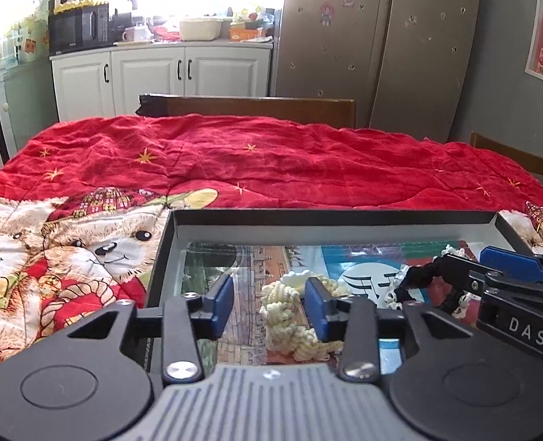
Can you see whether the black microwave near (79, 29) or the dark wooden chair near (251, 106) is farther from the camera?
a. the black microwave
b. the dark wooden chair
a
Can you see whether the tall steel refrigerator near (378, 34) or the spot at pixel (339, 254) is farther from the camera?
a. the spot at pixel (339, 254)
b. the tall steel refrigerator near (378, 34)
b
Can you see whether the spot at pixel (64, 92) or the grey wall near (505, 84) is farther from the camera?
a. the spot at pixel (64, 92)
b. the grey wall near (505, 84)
a
